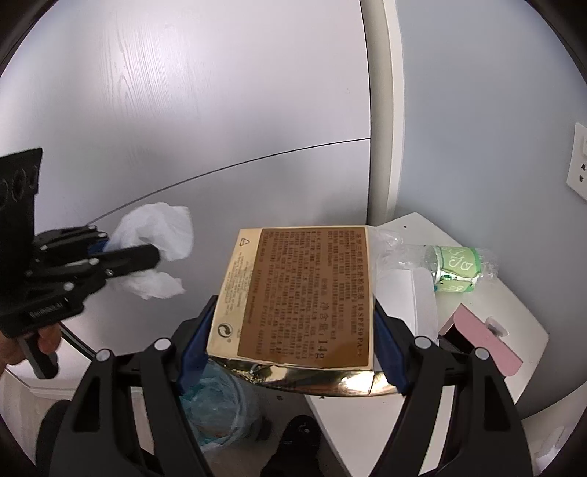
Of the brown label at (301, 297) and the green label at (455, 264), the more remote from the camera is the green label.
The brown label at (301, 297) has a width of 0.06m.
